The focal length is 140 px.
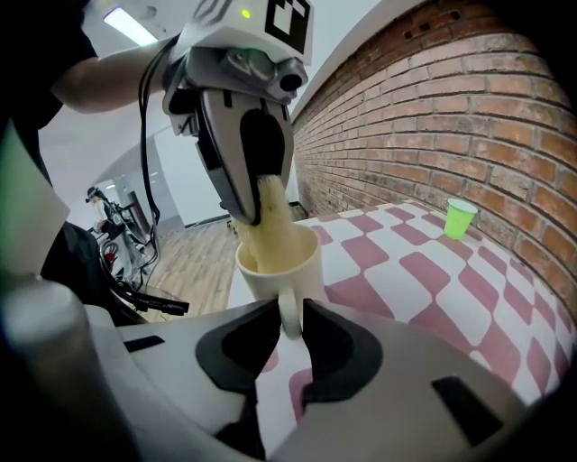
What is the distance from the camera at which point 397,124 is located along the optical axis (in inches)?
14.35

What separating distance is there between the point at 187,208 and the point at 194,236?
681mm

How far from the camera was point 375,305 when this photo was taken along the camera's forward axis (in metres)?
0.142

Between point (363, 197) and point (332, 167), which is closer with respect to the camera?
point (363, 197)

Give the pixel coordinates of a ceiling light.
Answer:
(125, 25)

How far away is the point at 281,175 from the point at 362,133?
0.742 metres

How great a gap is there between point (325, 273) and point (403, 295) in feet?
0.380

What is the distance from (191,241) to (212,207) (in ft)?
2.667

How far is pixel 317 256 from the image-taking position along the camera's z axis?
12.2 centimetres

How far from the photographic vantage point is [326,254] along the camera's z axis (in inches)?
9.51

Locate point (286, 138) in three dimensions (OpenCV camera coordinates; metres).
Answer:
(-0.005, -0.093, 0.120)

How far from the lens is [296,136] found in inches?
71.21

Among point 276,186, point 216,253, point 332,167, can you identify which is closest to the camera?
point 276,186

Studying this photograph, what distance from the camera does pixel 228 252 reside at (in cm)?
174.3

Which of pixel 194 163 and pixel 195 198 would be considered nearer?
pixel 194 163

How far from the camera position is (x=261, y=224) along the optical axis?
0.372ft

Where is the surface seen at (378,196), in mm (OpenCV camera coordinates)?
(432, -180, 603)

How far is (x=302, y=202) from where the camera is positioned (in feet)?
8.132
